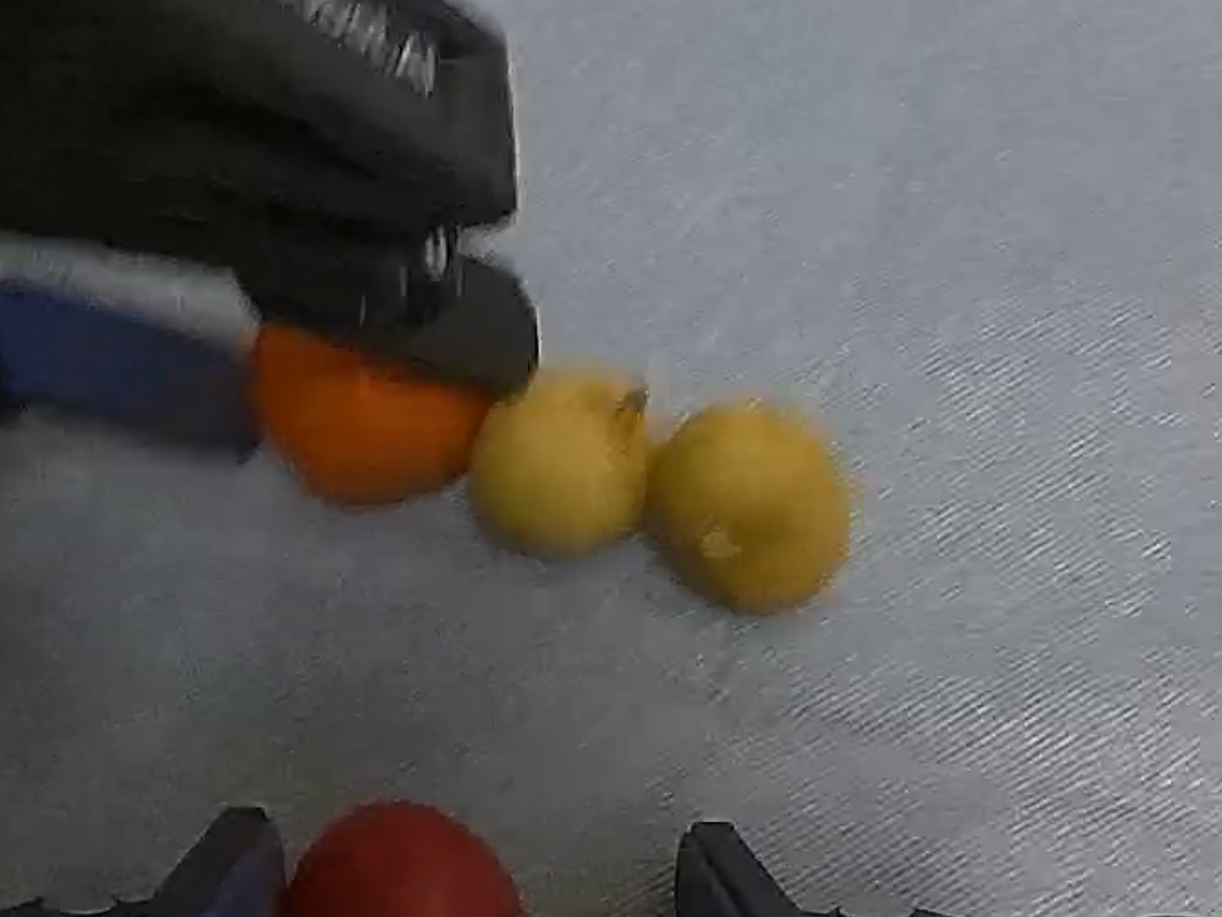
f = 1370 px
Question: To check whether a tray fits between them, you run a ruler from the small matte yellow fruit at (x=747, y=484) toward the orange fruit at (x=362, y=428). Which way in the picture does it point, left or right?
Answer: left

Question: Which side edge of the image is the orange fruit at (x=362, y=428) not nearer to than the small matte yellow fruit at (x=747, y=484), right or left?
Answer: right

